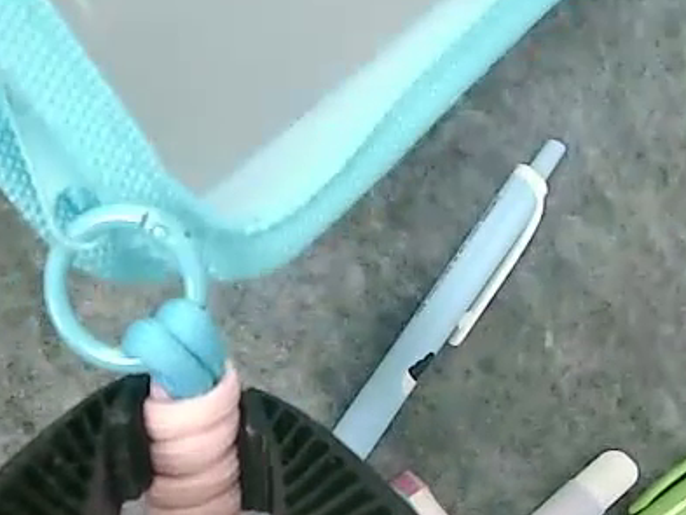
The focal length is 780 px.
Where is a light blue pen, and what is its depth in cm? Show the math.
Location: (484, 262)
Edge pixels: (437, 283), (481, 314)
Span in the image = √((481 − 437)² + (314 − 283)²) = 54 px
Actual span ≈ 1.5 cm
Depth = focal length × actual span / span in the image = 780 × 1.5 / 54 = 21.7 cm
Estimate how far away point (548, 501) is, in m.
0.22
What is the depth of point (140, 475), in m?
0.12
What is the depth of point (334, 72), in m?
0.20
